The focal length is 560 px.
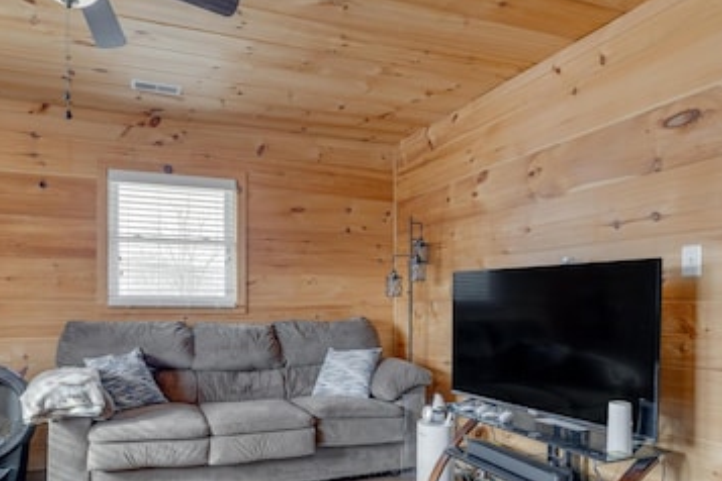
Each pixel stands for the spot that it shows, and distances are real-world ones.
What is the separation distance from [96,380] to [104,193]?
4.97ft

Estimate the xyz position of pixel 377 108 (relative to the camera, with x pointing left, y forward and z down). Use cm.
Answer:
(-10, 397, -88)

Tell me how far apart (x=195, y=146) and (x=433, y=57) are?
1901 millimetres

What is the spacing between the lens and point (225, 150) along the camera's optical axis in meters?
4.25

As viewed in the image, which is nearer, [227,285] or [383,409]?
[383,409]

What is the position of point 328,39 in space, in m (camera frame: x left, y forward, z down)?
(0.17, 2.96, -0.99)

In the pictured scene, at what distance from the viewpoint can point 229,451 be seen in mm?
2980

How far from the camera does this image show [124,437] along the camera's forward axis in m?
2.79

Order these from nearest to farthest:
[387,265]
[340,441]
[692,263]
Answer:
[692,263] → [340,441] → [387,265]

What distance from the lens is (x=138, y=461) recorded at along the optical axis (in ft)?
9.18

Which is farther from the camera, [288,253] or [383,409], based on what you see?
[288,253]

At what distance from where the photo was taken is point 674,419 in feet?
7.75

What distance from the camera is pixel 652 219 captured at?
2540 mm

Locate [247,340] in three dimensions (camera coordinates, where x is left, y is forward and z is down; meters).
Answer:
(0.80, 3.86, 0.71)

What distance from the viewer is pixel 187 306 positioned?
4.03m

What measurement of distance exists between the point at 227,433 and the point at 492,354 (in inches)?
59.0

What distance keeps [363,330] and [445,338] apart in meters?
0.65

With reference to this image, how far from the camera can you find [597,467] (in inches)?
104

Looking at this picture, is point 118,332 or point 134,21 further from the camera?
point 118,332

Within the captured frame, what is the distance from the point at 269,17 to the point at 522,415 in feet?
7.65

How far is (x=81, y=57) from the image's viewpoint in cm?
313

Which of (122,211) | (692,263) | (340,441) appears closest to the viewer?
(692,263)

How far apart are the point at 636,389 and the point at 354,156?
297cm
